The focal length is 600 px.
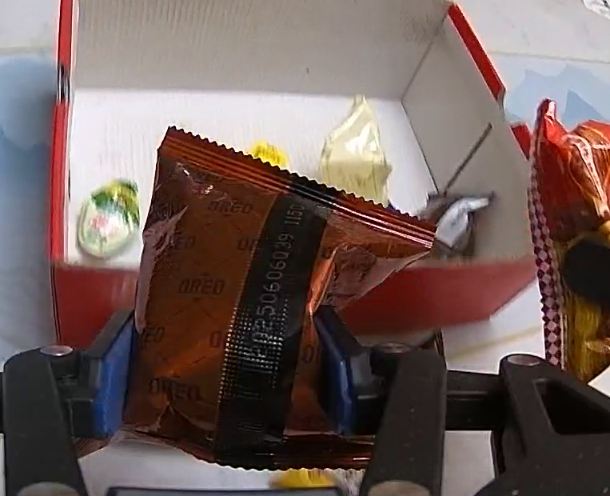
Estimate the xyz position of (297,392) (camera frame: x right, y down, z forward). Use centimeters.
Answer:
(-0.1, 3.0, 12.4)

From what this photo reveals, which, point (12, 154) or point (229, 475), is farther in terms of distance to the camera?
point (12, 154)

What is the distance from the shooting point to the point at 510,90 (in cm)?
56.6

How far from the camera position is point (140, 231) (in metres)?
0.344

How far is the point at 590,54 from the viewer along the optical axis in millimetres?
675

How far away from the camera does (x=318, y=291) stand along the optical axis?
128mm

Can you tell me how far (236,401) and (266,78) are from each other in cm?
35.2

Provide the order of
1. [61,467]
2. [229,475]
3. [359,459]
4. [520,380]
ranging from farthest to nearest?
[229,475] → [359,459] → [520,380] → [61,467]

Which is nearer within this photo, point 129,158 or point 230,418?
point 230,418

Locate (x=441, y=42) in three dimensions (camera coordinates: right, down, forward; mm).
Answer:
(107, -152, 428)

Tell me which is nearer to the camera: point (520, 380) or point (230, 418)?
point (520, 380)

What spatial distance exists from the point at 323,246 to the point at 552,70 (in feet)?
1.940

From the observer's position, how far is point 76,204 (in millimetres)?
352

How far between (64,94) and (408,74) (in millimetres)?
295

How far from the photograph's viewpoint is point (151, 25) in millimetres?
369

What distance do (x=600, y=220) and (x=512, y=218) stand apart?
195 millimetres

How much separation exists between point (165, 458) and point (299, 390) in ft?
0.654

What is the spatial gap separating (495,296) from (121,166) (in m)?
0.251

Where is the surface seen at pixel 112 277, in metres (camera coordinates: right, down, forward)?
(-0.076, 0.012, 0.228)

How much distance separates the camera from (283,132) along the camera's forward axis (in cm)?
43.6

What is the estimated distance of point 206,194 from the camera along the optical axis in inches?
5.22

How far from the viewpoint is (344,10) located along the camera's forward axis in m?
0.400

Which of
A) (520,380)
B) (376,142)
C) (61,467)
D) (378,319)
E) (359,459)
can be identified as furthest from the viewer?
(376,142)
